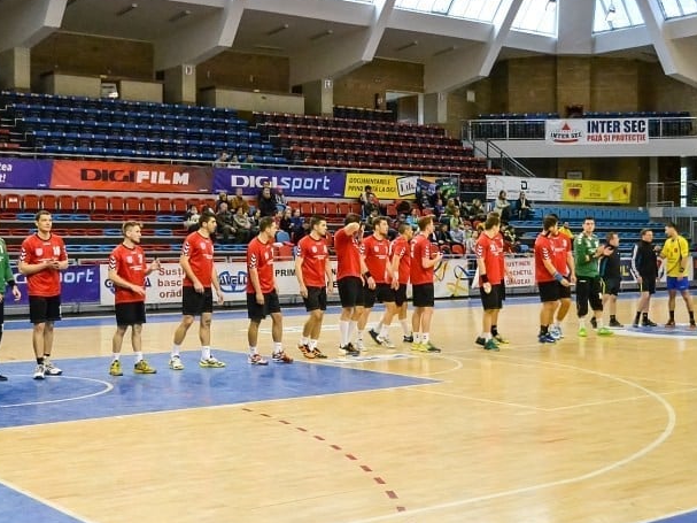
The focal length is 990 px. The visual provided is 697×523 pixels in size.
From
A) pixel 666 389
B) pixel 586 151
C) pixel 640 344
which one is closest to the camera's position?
pixel 666 389

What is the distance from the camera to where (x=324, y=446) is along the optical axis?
7913mm

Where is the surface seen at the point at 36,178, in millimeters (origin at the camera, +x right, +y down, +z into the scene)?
(-8653, -2291, 27214)

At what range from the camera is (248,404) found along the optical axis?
10.0 metres

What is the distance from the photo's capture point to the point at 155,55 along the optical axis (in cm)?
3685

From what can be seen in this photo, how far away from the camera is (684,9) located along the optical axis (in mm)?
39326

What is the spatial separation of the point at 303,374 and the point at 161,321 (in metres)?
9.20

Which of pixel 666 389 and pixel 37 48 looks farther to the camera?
pixel 37 48

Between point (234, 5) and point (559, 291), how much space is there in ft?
65.0

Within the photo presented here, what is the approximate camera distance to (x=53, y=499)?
20.4ft

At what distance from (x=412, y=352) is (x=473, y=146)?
27.8 metres

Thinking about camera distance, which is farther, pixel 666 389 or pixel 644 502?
pixel 666 389

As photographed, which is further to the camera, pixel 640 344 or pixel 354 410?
pixel 640 344

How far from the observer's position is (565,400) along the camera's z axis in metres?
10.2

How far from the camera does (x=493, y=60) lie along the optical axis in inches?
1601

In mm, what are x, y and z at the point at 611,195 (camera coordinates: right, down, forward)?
(11089, -2762, 41783)

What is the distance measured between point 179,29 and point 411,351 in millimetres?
23415

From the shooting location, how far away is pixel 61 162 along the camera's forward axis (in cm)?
2763

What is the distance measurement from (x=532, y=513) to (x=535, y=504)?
22cm

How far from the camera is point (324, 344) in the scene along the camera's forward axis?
1623 cm

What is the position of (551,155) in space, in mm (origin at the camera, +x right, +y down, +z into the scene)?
(8423, -4380, 41021)

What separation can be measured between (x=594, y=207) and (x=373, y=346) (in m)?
26.8

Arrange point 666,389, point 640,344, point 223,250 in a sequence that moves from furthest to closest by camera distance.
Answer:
1. point 223,250
2. point 640,344
3. point 666,389
